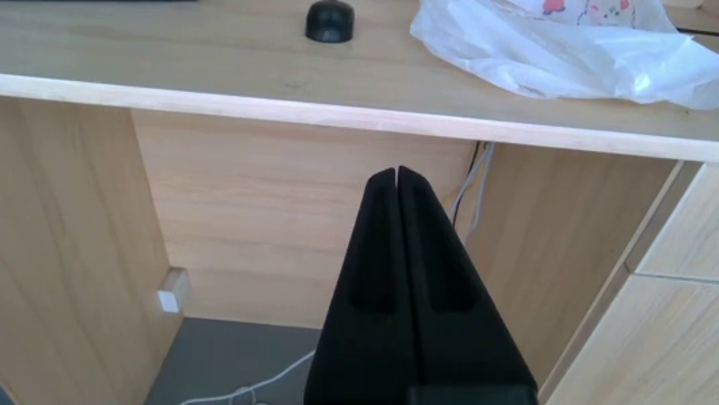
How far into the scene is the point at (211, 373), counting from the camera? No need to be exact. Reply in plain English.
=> The point at (211, 373) sits about 1.17 m away.
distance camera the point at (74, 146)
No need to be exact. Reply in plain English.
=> Its depth is about 0.74 m.
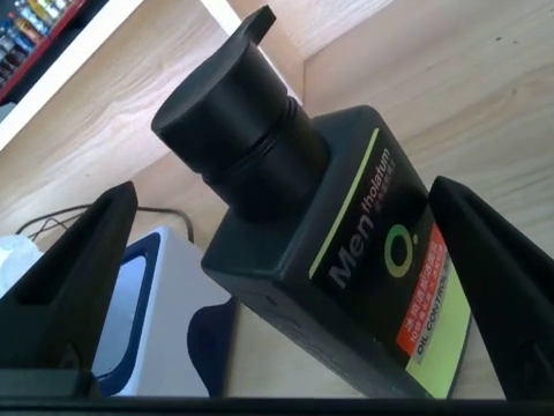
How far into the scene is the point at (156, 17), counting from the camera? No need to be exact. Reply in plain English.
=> The point at (156, 17) sits about 0.38 m away.
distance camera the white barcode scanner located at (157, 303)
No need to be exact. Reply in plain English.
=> Its depth is about 0.19 m.
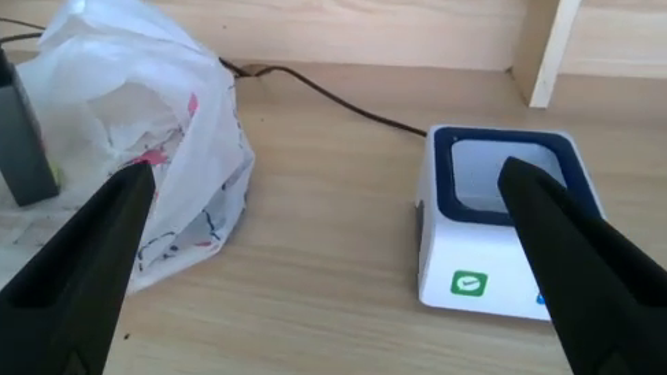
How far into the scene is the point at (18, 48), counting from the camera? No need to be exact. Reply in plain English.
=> The point at (18, 48) sits about 0.59 m away.
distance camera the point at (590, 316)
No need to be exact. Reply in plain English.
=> Its depth is about 0.09 m.
